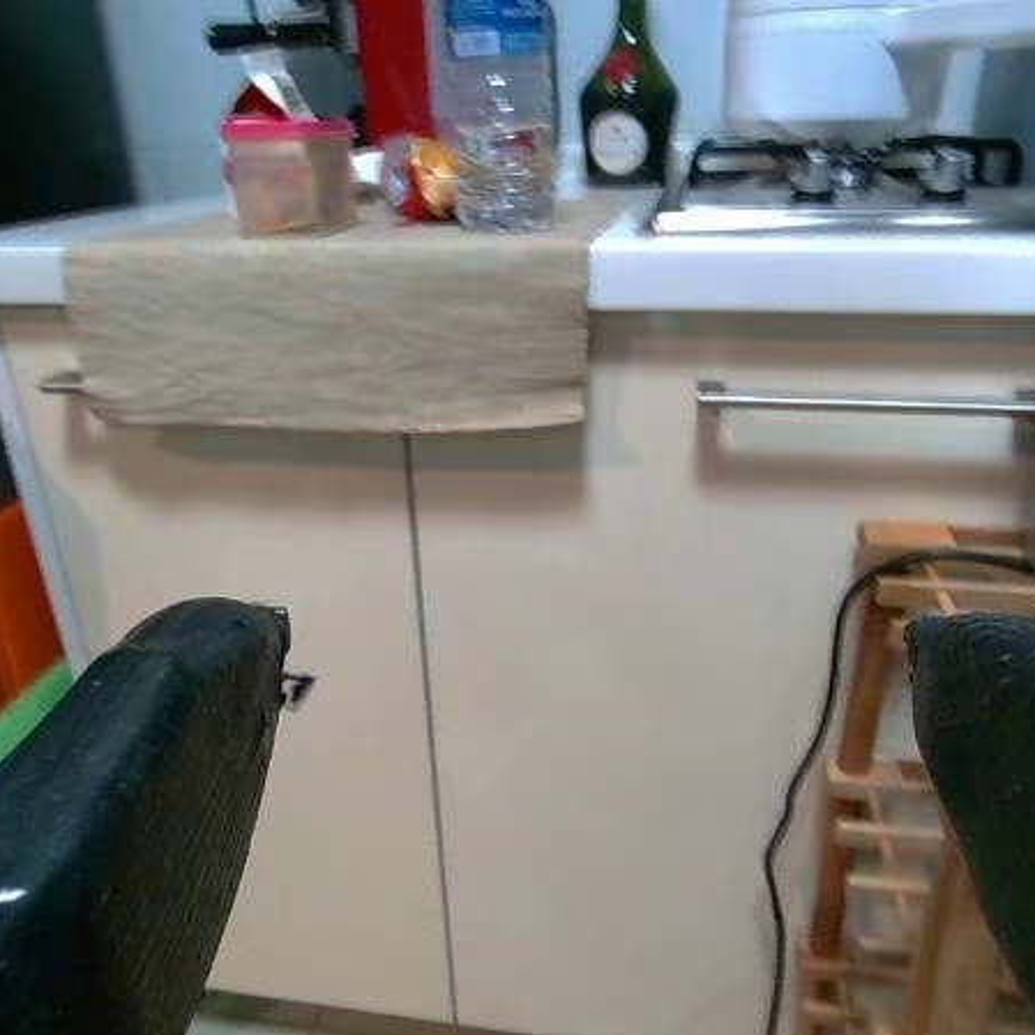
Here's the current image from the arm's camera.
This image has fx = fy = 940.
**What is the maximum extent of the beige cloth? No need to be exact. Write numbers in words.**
thirty-three centimetres

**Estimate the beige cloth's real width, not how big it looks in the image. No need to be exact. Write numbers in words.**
eleven centimetres

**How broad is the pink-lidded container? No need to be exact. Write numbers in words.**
eight centimetres

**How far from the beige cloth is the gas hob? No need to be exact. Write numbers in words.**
thirty-four centimetres

